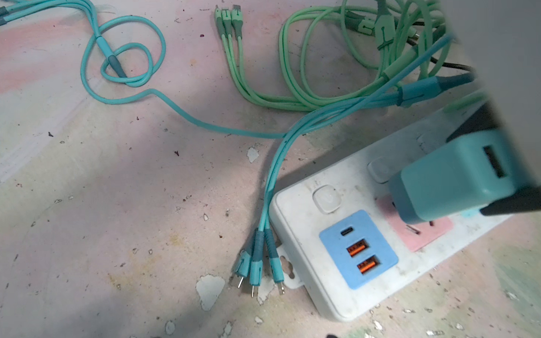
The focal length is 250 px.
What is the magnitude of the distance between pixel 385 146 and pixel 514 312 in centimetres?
12.9

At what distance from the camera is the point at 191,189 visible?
0.180 metres

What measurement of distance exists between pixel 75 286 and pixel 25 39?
0.765 ft

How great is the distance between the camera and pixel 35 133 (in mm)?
186

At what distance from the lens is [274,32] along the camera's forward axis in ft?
0.867

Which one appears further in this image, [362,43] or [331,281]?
[362,43]

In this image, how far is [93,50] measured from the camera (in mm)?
231

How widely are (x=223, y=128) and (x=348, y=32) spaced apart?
162 mm

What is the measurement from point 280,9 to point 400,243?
24.2 centimetres

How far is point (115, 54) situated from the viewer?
230 millimetres

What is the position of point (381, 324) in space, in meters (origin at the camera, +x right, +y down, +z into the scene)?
(0.069, 0.092, 0.155)

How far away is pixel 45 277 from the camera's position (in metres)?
0.141

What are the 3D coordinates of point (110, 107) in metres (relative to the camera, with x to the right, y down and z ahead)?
(-0.137, -0.048, 0.206)

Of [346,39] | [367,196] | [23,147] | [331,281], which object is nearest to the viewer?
[331,281]

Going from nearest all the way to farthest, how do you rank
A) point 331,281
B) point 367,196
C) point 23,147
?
point 331,281 < point 367,196 < point 23,147

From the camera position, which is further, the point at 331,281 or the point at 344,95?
the point at 344,95

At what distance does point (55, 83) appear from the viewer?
21.0cm

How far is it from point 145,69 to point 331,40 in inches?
7.03

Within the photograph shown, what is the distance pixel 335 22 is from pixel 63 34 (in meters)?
0.266

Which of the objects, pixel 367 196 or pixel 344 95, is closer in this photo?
pixel 367 196

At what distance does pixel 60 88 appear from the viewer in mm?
209

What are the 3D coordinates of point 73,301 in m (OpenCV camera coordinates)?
(-0.126, 0.079, 0.137)

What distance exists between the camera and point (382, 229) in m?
0.151
